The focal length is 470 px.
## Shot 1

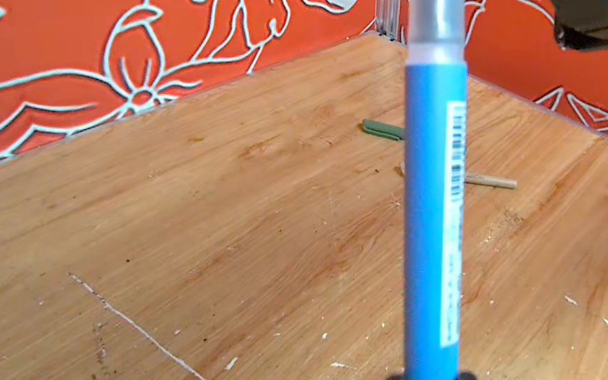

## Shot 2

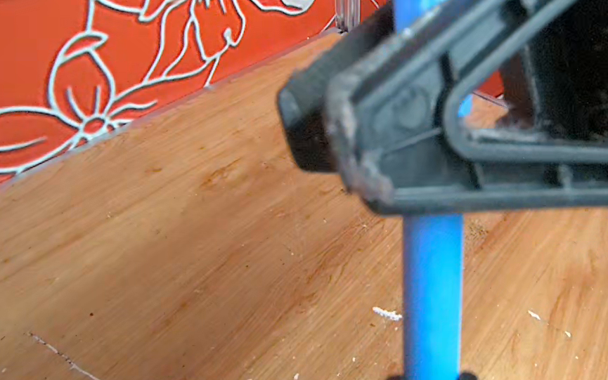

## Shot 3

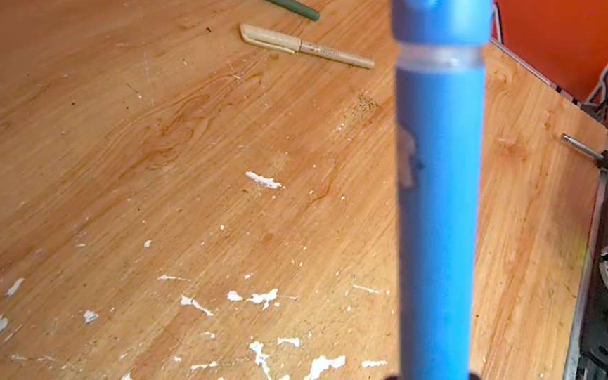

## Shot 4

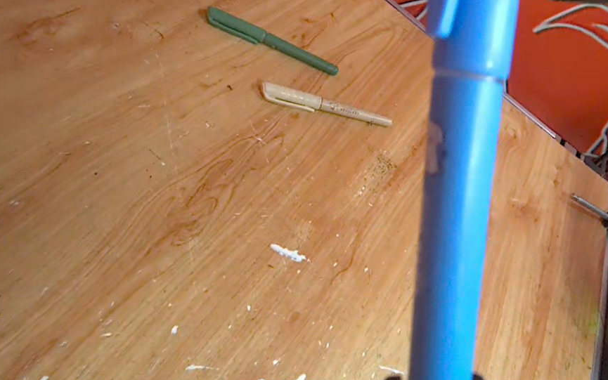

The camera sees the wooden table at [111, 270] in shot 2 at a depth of 52.0 centimetres.
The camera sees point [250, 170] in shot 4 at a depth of 42.8 centimetres.
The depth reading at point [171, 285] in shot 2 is 50.0 centimetres.
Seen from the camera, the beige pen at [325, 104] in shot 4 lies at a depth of 48.4 centimetres.
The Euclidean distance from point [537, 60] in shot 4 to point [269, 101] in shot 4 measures 42.2 centimetres.
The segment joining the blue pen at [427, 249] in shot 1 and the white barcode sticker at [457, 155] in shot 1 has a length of 1.6 centimetres.
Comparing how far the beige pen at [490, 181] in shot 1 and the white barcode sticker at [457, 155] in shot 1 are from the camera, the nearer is the white barcode sticker.
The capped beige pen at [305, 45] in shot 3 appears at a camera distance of 48.9 centimetres.
